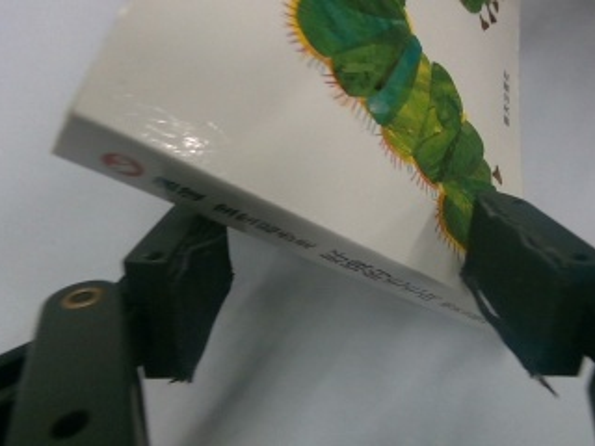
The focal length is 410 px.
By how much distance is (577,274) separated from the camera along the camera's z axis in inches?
2.61

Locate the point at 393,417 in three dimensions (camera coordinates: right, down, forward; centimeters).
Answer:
(2.9, 5.8, 11.8)

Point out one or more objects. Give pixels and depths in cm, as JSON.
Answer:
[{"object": "book", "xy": [255, 119], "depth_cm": 7.5}]

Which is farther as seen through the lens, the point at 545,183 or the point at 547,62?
the point at 547,62

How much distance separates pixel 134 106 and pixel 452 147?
3.00 inches

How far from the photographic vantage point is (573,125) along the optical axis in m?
0.173

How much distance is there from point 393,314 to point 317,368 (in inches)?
1.20

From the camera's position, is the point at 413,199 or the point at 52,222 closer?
the point at 413,199

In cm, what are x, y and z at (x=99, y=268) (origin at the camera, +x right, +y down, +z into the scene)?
(-6.2, 1.4, 13.0)

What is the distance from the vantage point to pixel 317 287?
0.133m

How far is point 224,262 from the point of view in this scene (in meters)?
0.090

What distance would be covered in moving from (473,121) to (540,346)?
0.222 feet

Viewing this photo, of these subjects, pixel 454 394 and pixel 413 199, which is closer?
pixel 413 199

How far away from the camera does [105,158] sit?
0.228 ft

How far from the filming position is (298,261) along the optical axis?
13.7 cm

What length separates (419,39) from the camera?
103 mm

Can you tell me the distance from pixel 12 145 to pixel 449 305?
0.153m

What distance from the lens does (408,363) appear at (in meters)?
0.125
